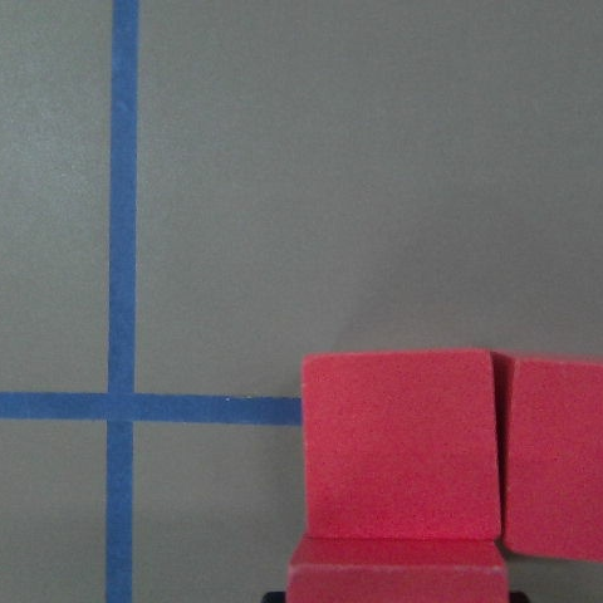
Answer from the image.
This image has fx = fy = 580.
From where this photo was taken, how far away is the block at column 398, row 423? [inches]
6.0 inches, roughly.

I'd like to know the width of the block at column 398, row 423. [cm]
Roughly 5.0 centimetres.

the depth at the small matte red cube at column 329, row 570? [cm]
It's about 13.7 centimetres away.

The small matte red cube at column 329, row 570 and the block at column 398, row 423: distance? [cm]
Best guess: 3.9 centimetres.

